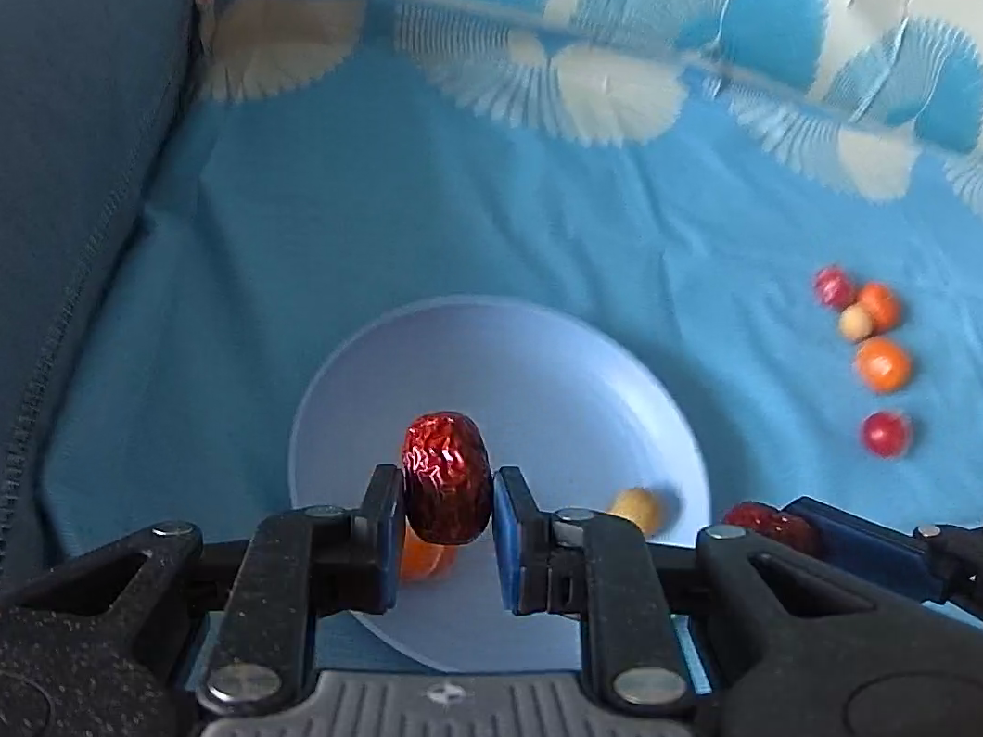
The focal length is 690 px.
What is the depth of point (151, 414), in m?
0.309
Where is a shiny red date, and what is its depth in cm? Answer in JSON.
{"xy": [446, 476], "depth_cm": 13.8}
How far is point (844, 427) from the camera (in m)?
0.393
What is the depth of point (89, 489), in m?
0.267
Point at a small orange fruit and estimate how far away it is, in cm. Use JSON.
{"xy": [426, 560], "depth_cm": 27.0}
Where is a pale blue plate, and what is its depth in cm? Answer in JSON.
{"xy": [370, 365], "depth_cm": 33.6}
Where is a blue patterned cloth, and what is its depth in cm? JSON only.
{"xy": [657, 217], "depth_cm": 48.7}
